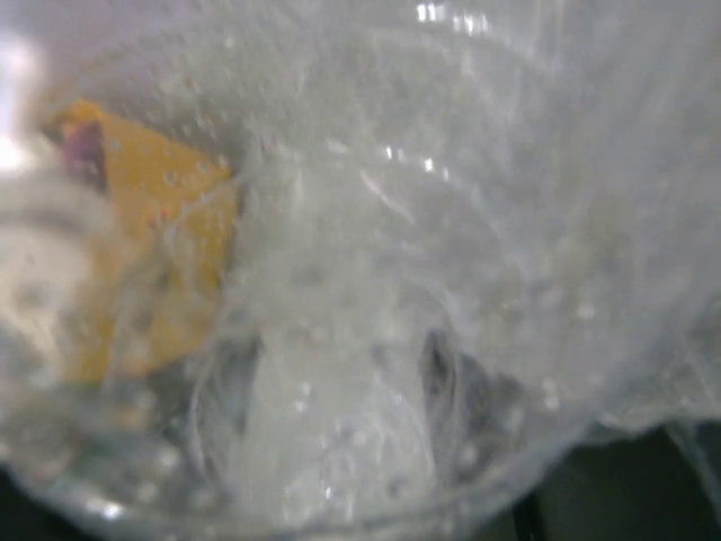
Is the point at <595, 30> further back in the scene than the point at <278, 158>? no
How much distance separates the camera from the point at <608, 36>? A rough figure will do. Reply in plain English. Close to 217 millimeters.
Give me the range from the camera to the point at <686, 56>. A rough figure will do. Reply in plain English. I'd say 197 millimeters.
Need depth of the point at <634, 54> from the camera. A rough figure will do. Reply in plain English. The point at <634, 54> sits about 210 millimeters away.
